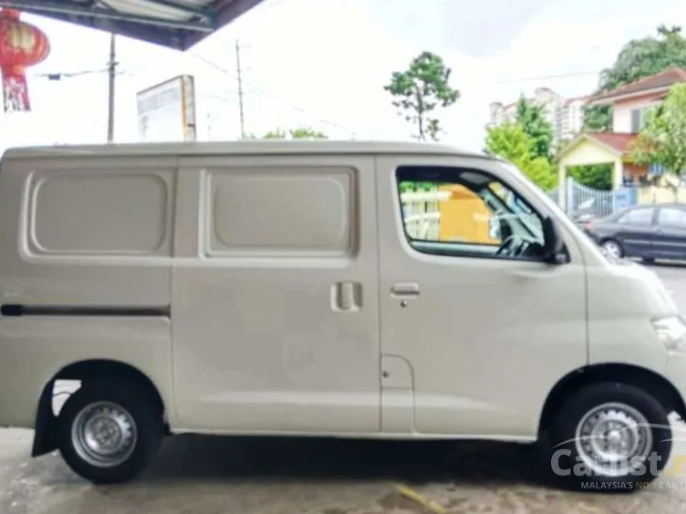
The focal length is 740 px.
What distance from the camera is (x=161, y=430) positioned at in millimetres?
4190

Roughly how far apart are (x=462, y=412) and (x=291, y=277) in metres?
1.15

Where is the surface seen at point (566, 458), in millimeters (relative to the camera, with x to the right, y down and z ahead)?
(1211, 1092, 3980)

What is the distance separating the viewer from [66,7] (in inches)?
319

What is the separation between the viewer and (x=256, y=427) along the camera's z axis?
13.1ft

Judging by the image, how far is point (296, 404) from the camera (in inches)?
155

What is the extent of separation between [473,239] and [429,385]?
1.36 m

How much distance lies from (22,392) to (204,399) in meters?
1.02

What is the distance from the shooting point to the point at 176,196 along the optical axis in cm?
400

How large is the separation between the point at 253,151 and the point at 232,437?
82.7 inches

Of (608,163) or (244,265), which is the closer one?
(244,265)

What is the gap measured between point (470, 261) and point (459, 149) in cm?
63

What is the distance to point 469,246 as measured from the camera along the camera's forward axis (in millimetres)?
4473

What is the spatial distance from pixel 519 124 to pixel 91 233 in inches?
936

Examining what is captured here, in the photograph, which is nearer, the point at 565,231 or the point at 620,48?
the point at 565,231

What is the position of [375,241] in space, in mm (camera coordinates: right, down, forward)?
(172, -85, 3906)

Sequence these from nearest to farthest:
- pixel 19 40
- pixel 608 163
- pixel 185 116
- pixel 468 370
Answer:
pixel 468 370, pixel 19 40, pixel 185 116, pixel 608 163

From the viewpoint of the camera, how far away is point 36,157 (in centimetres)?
409

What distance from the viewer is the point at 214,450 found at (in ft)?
15.7

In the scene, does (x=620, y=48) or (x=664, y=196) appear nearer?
(x=664, y=196)

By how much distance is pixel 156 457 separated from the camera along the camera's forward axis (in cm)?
465

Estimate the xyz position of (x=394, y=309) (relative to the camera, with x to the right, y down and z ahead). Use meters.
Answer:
(0.27, 0.28, 3.88)

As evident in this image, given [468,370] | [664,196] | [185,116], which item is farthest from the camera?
[664,196]
